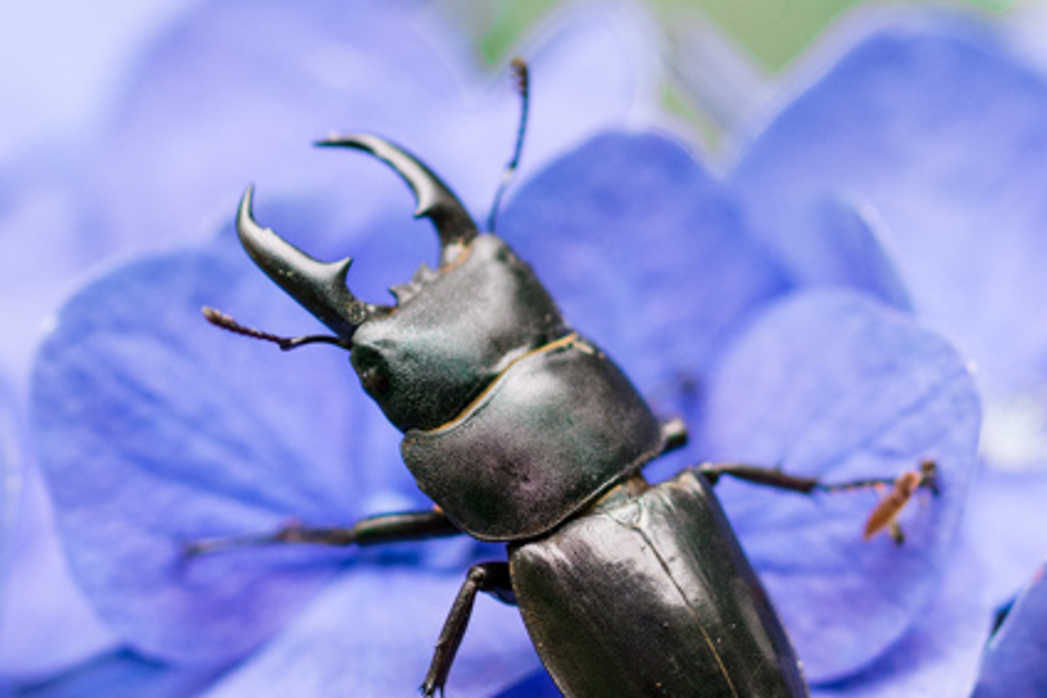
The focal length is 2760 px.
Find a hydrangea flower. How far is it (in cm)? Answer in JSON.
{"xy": [337, 461], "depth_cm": 14.0}
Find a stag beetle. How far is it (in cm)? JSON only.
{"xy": [573, 528], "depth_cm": 12.6}
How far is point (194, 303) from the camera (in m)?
0.13
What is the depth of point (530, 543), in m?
0.13
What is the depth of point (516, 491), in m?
0.13
